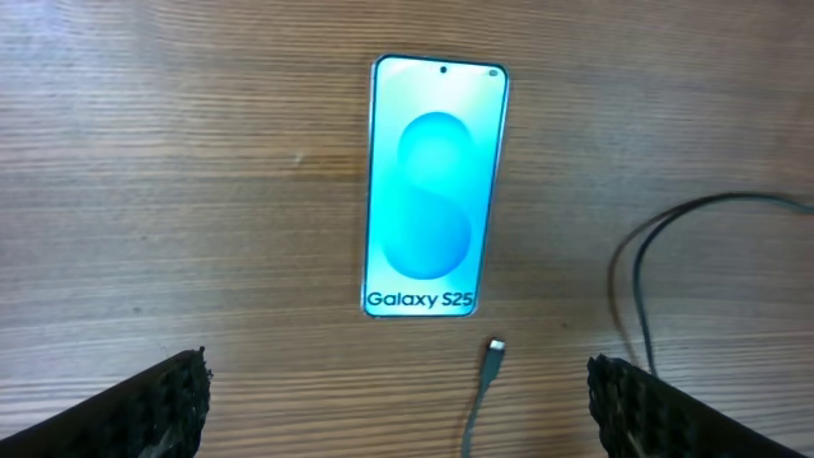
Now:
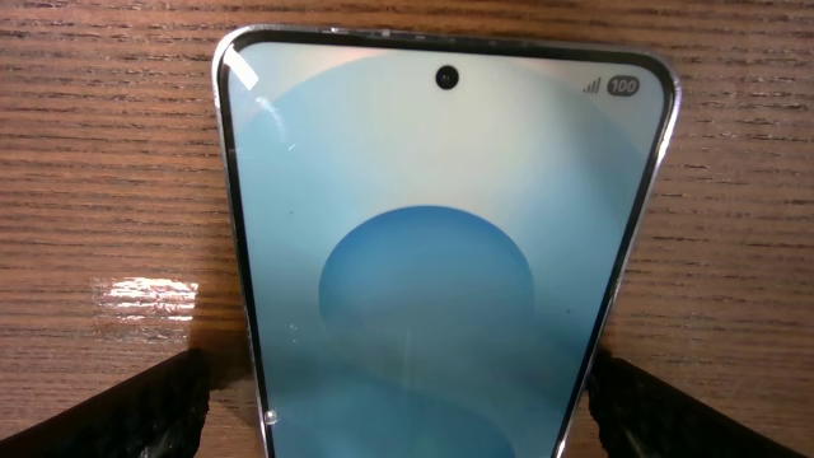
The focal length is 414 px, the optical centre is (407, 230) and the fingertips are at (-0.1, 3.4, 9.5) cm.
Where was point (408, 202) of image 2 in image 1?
[431, 110]
